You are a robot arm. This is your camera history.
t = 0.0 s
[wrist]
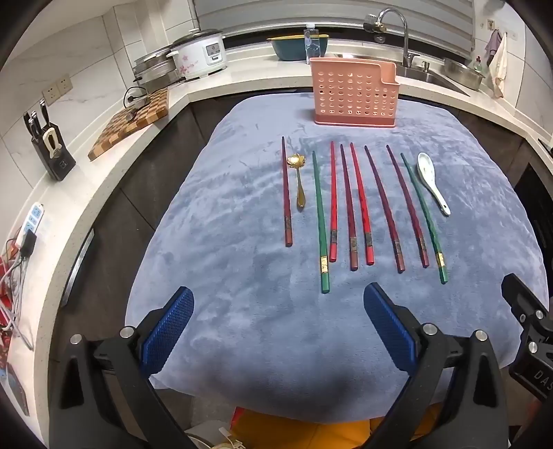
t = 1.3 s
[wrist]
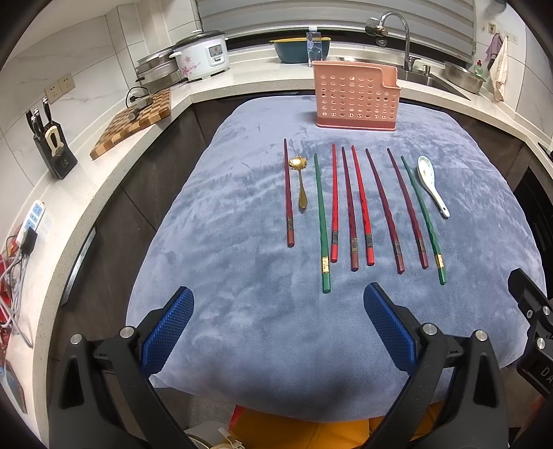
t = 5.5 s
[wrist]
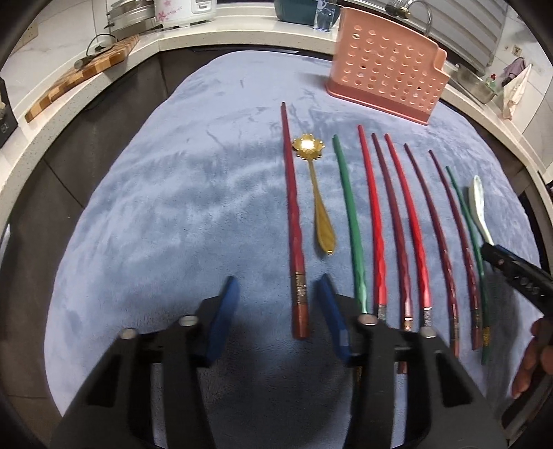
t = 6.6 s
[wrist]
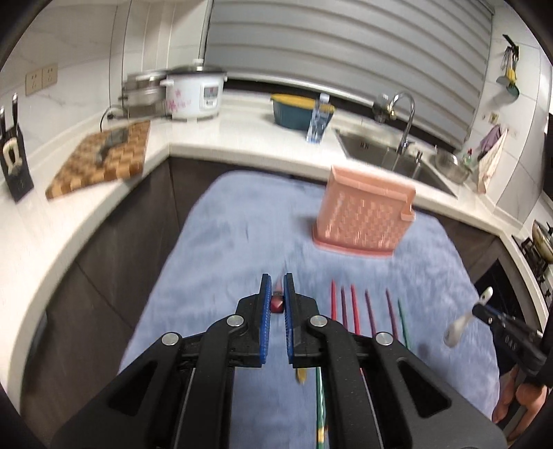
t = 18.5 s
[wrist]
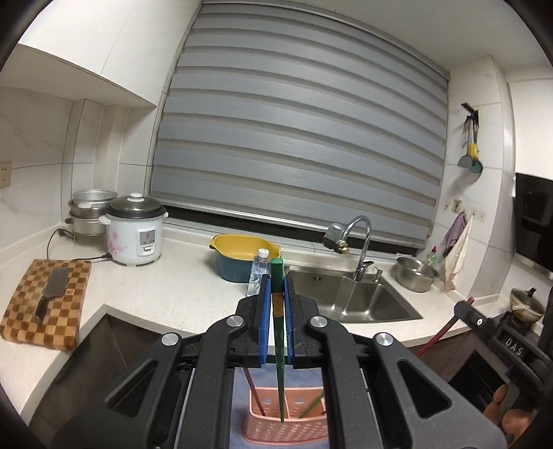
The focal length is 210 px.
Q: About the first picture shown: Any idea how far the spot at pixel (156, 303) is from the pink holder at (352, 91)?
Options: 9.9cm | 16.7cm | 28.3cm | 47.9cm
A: 47.9cm
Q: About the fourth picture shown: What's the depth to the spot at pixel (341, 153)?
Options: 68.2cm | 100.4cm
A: 68.2cm
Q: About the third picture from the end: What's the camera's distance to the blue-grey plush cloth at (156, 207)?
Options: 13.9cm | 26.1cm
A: 13.9cm
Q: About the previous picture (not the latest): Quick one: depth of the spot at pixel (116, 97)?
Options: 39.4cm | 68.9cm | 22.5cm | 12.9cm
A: 68.9cm
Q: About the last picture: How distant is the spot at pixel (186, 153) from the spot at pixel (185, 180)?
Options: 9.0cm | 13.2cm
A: 13.2cm
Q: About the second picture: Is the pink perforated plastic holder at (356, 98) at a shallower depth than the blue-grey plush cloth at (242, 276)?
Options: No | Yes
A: No
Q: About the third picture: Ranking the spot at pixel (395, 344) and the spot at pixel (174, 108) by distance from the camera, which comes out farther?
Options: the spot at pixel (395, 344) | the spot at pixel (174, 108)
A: the spot at pixel (174, 108)
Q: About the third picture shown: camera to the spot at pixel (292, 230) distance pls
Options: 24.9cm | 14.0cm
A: 14.0cm
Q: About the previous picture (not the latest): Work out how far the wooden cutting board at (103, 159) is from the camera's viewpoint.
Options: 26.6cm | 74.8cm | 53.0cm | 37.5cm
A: 37.5cm
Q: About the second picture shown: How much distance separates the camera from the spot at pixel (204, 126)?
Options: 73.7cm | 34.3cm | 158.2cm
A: 73.7cm
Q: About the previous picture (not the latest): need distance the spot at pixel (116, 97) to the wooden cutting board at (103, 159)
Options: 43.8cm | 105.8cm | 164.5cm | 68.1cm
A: 68.1cm
